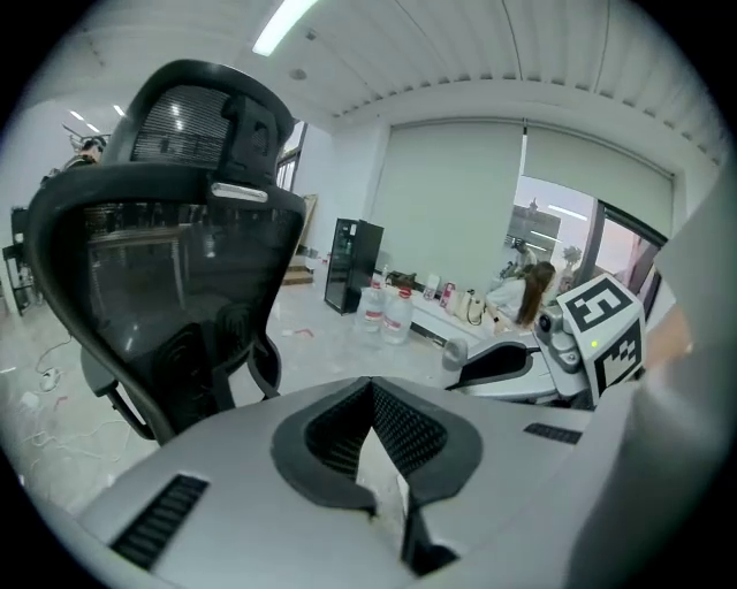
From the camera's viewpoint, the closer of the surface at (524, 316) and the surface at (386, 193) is the surface at (524, 316).
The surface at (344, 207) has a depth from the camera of 9 feet.
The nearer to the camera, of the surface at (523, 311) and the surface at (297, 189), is the surface at (523, 311).
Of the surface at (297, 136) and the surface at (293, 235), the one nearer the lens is the surface at (293, 235).
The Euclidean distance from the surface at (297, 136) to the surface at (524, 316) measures 21 feet.
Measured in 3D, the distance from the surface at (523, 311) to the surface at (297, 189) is 15 feet.
